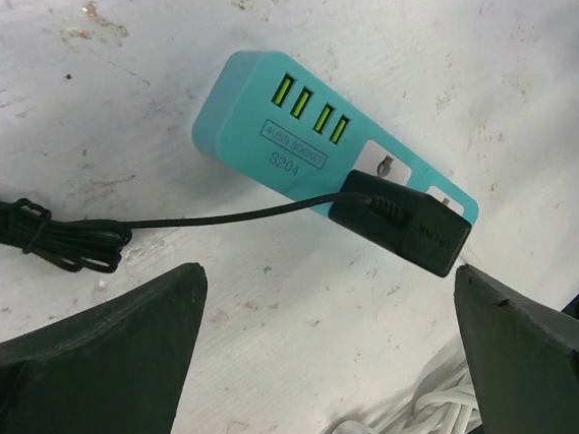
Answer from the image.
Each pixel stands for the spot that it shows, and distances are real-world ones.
| distance pixel column 219, row 259 to pixel column 320, row 411 | 130 millimetres |
| distance pixel column 99, row 238 to pixel column 130, row 109 | 52 millimetres |
| distance pixel column 328, row 249 to pixel column 234, row 238 | 55 millimetres |
| depth to pixel column 320, row 411 | 276 millimetres |
